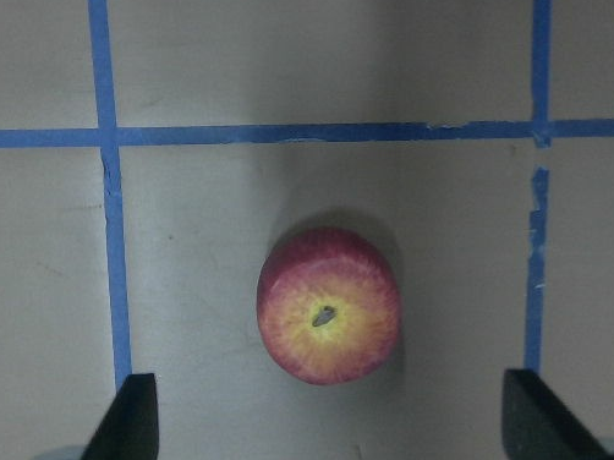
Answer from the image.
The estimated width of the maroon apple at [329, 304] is 6.5 centimeters.
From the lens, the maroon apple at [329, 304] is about 25.2 centimeters away.
